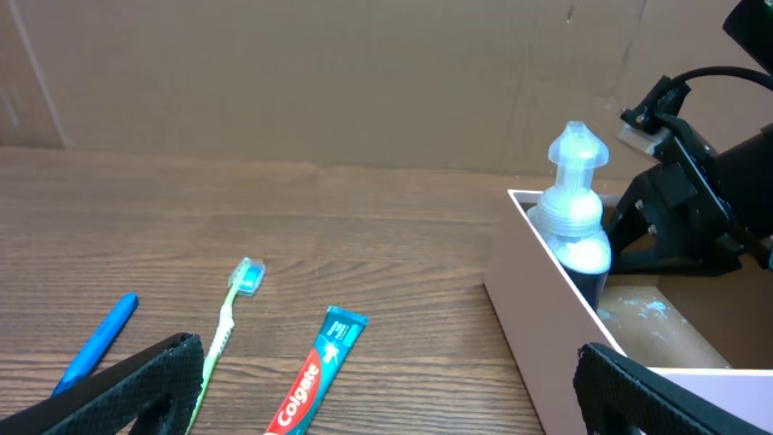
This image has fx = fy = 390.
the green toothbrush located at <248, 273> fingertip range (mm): 293
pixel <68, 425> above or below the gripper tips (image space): below
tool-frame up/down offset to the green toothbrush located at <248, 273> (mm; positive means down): 131
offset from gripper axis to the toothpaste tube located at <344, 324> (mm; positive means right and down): -34, 142
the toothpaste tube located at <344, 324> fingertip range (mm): 228
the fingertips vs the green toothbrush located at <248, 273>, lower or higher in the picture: lower
